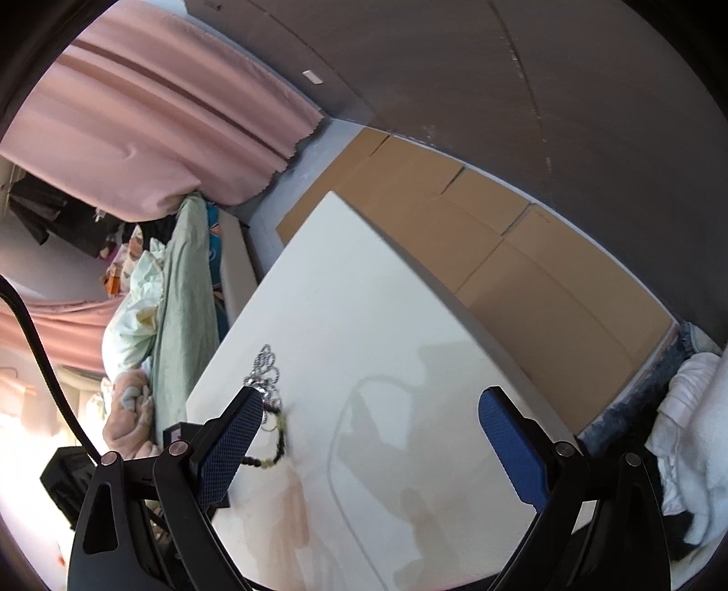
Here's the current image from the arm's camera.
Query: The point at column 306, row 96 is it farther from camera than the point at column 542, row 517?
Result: yep
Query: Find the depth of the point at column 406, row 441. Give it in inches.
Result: Somewhere near 6.4 in.
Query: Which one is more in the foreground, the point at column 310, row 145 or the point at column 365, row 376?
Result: Looks like the point at column 365, row 376.
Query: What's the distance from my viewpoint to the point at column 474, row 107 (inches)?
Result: It's about 17.1 in away.
